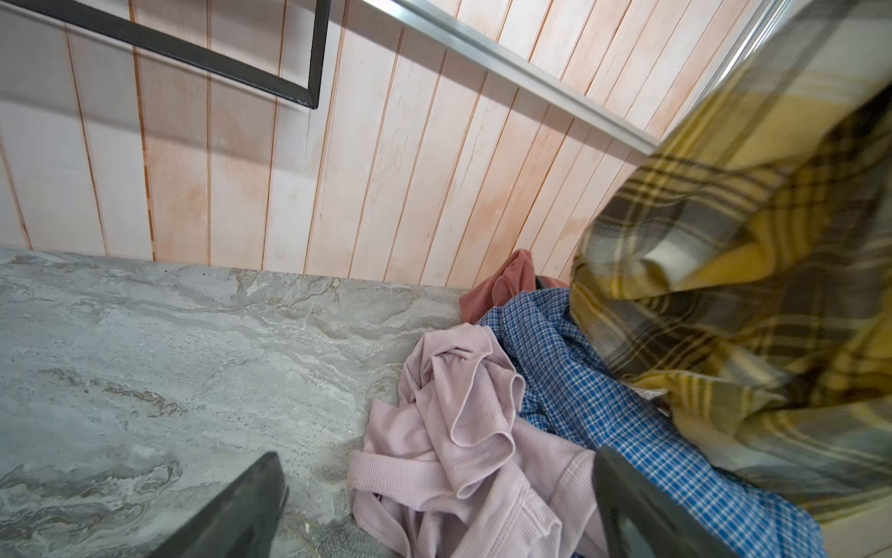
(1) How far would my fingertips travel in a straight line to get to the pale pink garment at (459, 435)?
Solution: About 0.187 meters.
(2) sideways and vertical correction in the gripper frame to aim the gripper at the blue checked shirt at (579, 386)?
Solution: 0.115 meters right, 0.089 meters down.
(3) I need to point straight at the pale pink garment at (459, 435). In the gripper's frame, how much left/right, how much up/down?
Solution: 0.021 meters right, 0.138 meters down.
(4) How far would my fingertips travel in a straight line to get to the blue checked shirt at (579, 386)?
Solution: About 0.192 meters.
